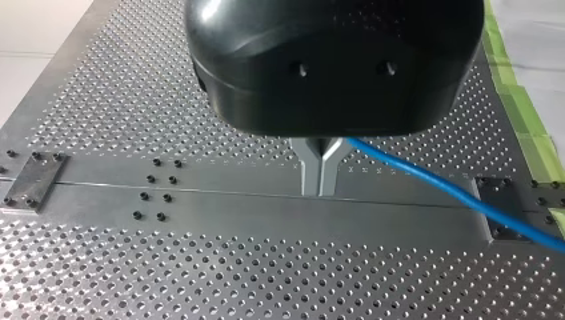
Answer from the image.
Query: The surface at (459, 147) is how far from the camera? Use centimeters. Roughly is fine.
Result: It's roughly 60 centimeters from the lens.
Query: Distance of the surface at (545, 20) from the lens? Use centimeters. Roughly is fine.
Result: Around 85 centimeters.
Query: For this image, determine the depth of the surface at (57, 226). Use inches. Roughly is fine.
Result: 20 inches or so.
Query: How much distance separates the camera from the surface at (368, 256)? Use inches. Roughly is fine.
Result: The surface at (368, 256) sits about 19 inches away.
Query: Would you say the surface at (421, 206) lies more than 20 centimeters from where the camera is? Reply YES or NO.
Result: YES
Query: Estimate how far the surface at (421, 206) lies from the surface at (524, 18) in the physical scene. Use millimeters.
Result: Straight line: 578 millimeters.
